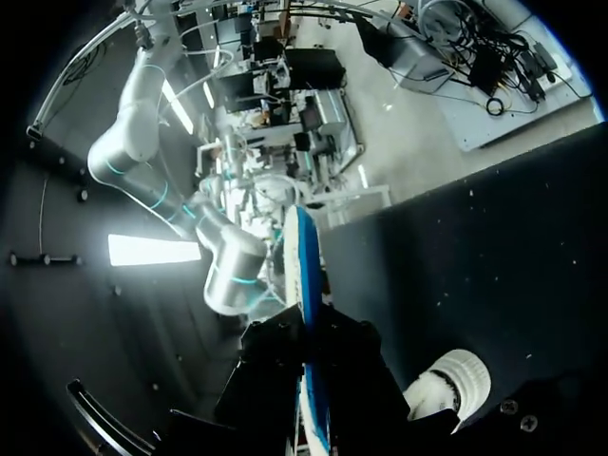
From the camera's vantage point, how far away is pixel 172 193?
1.405 ft

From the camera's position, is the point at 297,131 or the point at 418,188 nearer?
the point at 418,188

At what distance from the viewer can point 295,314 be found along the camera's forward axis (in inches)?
3.76

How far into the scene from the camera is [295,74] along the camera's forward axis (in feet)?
4.63

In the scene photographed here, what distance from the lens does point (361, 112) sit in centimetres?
145.1

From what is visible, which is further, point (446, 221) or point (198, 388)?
point (198, 388)

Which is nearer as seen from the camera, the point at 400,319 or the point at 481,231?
the point at 481,231

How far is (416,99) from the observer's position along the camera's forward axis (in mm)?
816

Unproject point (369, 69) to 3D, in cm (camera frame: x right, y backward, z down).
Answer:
(45.9, -111.4, -125.9)

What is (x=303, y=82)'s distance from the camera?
1.51m

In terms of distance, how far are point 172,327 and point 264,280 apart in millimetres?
3526

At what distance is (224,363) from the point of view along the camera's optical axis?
12.581ft

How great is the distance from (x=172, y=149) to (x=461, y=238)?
15.898 feet

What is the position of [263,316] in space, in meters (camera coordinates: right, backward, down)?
(-0.089, -0.361, 0.162)

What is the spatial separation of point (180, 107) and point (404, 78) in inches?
166.31

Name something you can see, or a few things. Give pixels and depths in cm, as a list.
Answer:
- insole (304, 275): 10.3 cm

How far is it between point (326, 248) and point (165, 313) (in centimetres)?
336.6

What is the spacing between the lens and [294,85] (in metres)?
1.53
